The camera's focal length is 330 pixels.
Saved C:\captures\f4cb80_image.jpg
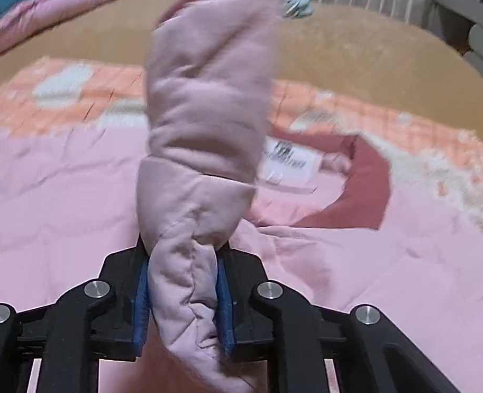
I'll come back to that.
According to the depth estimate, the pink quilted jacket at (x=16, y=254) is 0.182 m from the camera.
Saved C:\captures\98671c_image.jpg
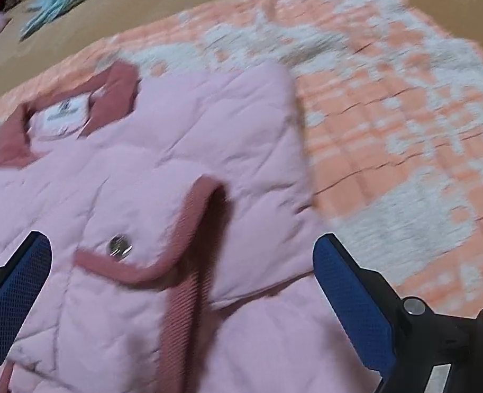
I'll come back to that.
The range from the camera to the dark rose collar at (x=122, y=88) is 0.345 m.
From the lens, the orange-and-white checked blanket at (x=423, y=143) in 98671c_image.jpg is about 0.247 m away.
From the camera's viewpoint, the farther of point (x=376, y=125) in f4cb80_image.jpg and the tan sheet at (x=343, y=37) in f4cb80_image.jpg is the tan sheet at (x=343, y=37) in f4cb80_image.jpg.
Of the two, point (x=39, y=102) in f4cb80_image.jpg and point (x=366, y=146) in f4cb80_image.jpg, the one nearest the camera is point (x=366, y=146) in f4cb80_image.jpg.
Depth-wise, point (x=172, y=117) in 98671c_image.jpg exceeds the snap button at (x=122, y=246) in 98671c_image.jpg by 0.069 m.
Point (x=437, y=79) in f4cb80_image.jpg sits 0.675 m from the camera.
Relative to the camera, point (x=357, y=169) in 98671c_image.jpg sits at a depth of 0.250 m.
